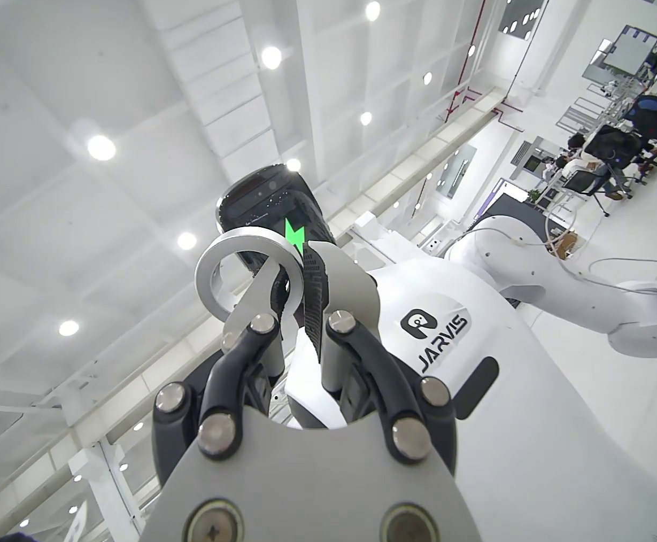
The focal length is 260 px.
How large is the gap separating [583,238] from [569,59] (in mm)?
3127

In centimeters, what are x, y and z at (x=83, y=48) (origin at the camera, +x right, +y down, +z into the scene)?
(-209.4, -190.1, 183.8)

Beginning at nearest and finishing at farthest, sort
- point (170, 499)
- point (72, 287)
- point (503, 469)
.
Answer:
point (170, 499) → point (503, 469) → point (72, 287)

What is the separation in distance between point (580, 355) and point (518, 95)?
17.612 feet

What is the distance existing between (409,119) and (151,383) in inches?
260.21

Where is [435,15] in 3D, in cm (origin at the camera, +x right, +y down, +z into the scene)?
(170.5, -405.9, 373.6)

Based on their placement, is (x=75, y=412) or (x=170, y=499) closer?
(x=170, y=499)

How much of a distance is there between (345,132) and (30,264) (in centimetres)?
449.1

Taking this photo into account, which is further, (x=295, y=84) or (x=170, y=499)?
(x=295, y=84)

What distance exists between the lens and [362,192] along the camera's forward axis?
531.8 centimetres

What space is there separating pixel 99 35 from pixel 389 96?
3959 mm

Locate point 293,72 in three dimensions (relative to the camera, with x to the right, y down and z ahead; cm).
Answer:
(-46.4, -251.1, 308.5)

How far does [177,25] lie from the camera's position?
85.08 inches

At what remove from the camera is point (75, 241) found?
2.724m

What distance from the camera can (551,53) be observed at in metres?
3.960

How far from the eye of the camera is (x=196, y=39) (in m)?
2.330

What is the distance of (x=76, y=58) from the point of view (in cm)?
184.5

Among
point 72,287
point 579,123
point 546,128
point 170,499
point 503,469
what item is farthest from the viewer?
point 546,128

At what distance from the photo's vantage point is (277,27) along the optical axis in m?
2.705

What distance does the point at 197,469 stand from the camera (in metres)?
0.052

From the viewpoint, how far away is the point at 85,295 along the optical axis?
10.350 ft

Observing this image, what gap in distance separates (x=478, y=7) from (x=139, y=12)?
17.659 feet

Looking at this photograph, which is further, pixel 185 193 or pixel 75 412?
pixel 75 412
